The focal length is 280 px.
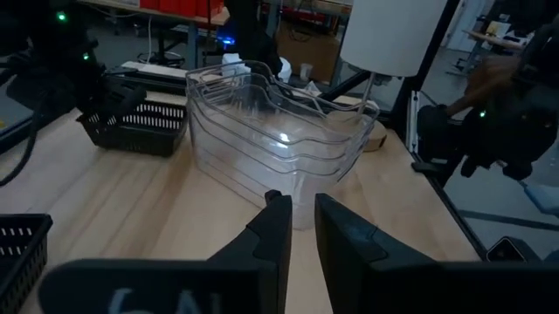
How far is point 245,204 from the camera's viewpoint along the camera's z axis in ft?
1.36

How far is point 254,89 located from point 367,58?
0.23 meters

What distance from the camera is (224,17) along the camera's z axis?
2.17 m

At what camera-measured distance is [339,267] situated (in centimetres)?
7.7

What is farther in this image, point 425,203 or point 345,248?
point 425,203

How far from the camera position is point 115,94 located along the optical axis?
1.255ft

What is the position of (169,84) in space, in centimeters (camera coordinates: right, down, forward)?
(-28.1, -19.0, 70.5)

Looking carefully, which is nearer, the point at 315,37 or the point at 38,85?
the point at 38,85

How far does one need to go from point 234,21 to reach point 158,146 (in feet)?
0.96

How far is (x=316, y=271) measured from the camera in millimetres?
339

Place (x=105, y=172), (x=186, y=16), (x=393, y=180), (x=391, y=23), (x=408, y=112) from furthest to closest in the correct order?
(x=186, y=16)
(x=408, y=112)
(x=393, y=180)
(x=391, y=23)
(x=105, y=172)

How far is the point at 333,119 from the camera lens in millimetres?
667

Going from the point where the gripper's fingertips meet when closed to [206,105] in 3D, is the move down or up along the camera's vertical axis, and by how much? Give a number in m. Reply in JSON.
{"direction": "up", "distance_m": 0.094}

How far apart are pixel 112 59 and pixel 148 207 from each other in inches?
125.78

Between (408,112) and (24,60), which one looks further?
(408,112)

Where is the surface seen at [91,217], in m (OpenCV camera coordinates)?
(-0.233, 0.071, 0.343)

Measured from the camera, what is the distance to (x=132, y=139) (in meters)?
0.45

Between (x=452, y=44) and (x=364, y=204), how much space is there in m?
5.89

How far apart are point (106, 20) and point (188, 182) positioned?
475.2cm

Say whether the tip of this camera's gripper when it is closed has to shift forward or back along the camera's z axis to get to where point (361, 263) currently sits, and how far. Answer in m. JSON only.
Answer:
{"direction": "back", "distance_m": 0.047}

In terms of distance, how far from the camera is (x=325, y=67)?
2.27 m

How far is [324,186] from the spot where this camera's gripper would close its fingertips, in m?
0.24

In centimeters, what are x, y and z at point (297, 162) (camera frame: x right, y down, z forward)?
(1.9, 0.3, 33.6)

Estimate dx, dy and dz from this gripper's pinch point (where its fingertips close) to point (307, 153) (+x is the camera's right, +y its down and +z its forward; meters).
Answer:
(0.020, -0.027, 0.214)

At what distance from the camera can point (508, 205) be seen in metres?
2.18

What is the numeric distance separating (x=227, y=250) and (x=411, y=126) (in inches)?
27.43

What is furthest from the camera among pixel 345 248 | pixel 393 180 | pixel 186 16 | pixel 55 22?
pixel 186 16
